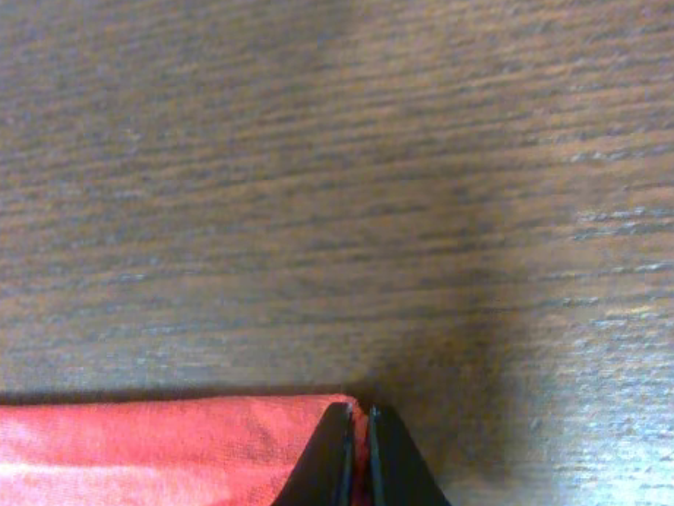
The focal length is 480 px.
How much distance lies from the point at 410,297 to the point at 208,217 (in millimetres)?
50

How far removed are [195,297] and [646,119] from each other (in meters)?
0.10

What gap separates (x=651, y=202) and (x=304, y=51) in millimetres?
78

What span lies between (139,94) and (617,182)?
0.11 m

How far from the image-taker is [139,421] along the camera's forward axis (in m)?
0.11

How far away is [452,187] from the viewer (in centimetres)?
9.7

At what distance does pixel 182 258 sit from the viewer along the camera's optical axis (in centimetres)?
11.3

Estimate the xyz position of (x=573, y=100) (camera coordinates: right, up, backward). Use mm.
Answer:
(47, 30, -91)

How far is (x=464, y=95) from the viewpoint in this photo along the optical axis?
0.10m

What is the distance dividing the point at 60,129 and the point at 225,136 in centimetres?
4.7

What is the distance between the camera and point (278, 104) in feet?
0.35

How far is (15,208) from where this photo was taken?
0.13 metres

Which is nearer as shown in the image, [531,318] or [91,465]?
[531,318]

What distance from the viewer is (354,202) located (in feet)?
0.34

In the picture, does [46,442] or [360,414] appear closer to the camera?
[360,414]

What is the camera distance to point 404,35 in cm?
10.0

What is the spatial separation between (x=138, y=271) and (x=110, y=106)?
42 millimetres

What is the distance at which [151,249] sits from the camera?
0.12 meters

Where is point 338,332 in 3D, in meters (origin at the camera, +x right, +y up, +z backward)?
(0.000, -0.017, -0.103)

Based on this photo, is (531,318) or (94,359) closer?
(531,318)

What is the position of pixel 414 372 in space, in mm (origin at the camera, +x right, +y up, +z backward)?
(16, -25, -98)
